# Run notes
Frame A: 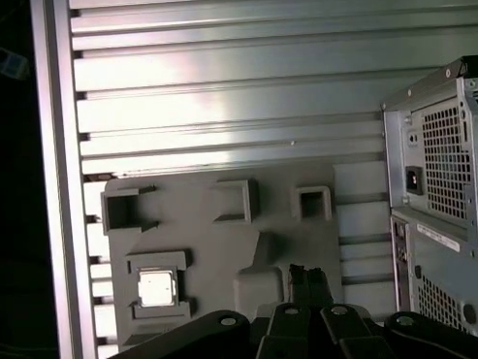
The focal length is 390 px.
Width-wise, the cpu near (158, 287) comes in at 0.035 m.
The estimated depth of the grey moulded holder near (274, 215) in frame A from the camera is 0.368 m.
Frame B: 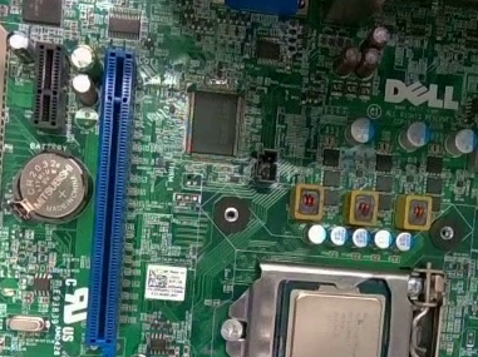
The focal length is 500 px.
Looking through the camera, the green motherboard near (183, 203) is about 0.163 m away.
